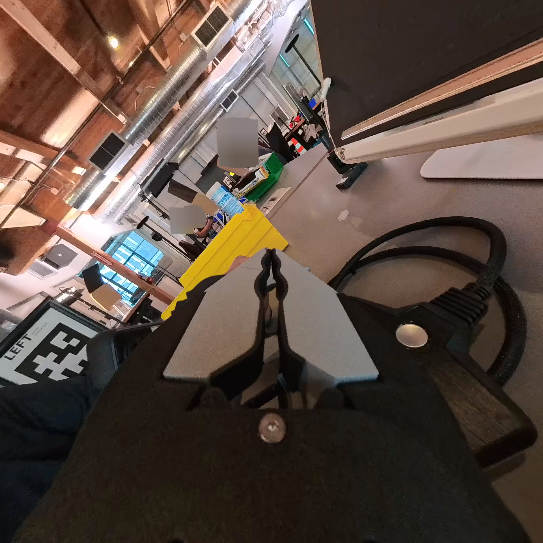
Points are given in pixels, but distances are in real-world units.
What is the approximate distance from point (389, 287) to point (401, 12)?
192 millimetres

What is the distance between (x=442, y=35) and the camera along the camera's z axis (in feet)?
0.421

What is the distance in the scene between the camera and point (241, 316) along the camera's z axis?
84 millimetres

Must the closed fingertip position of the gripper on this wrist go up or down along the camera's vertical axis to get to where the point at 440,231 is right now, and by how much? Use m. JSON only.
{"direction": "up", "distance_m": 0.021}

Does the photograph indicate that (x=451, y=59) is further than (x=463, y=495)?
Yes

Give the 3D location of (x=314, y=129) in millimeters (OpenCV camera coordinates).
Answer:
(882, -2881, 4627)

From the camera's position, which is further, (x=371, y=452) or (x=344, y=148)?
(x=344, y=148)

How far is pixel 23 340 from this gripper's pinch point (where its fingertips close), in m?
0.852

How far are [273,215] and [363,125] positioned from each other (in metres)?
0.526

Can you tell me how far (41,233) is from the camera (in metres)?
4.441

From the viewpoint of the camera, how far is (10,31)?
227.2 centimetres

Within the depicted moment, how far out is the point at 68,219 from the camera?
470.5 cm

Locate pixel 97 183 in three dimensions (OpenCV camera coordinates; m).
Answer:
(-3.075, -1.544, 4.018)

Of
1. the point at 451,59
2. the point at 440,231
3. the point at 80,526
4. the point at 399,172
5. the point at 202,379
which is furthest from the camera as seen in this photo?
the point at 399,172

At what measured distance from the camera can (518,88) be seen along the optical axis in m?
0.093

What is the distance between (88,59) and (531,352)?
16.745 ft

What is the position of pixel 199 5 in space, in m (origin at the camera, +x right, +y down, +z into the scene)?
(-1.271, -4.719, 4.037)

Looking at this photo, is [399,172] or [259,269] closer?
[259,269]

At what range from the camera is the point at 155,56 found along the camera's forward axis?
3955mm

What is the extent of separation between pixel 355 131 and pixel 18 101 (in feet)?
14.957

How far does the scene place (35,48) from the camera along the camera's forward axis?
2558 mm

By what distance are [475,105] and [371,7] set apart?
0.423 feet

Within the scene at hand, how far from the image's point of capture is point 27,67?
8.621 ft

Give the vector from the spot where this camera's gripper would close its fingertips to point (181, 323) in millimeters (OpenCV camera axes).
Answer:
(-32, 32, -72)

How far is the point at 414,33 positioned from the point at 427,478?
22.3cm

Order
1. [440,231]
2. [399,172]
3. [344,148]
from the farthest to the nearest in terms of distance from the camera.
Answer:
[399,172] > [344,148] > [440,231]

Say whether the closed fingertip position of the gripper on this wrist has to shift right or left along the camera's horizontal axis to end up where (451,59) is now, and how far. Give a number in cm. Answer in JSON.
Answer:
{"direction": "right", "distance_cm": 10.1}
